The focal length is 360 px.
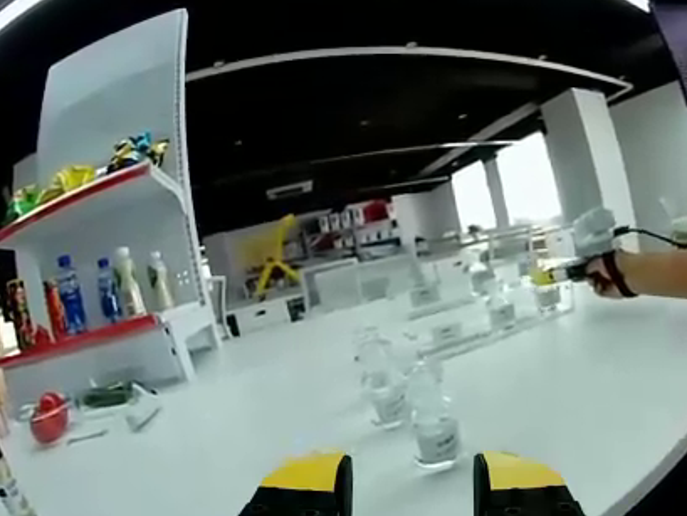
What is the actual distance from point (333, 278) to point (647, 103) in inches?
211.24

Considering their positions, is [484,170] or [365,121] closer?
[365,121]

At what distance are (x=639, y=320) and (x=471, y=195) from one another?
5.706m

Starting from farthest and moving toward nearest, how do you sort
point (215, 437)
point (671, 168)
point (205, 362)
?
point (671, 168), point (205, 362), point (215, 437)

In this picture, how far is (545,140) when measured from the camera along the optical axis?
443.9 centimetres

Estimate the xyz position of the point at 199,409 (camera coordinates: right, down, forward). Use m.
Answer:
(-0.269, 0.259, 0.559)

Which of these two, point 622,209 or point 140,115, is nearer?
point 140,115

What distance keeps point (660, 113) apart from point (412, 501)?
576.4 centimetres

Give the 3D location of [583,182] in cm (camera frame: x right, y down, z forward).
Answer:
(310.1, -107.3, 384.2)

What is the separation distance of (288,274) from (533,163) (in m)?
4.384

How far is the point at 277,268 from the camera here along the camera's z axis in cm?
282.1

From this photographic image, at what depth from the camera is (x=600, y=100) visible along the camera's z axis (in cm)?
367.5

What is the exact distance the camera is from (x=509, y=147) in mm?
5293

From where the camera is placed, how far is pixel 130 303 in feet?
2.531

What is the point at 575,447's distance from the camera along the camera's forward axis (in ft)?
0.696

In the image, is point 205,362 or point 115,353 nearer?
point 115,353

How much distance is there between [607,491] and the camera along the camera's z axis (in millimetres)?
149

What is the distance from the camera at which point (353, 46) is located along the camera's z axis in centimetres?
275.8

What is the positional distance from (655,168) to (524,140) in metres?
2.210

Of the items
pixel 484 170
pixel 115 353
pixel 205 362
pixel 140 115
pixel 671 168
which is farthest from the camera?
pixel 484 170

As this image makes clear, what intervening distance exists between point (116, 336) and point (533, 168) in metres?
5.787

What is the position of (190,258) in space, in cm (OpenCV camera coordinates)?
(-50.0, -0.7, 108.2)

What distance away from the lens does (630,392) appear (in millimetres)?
249
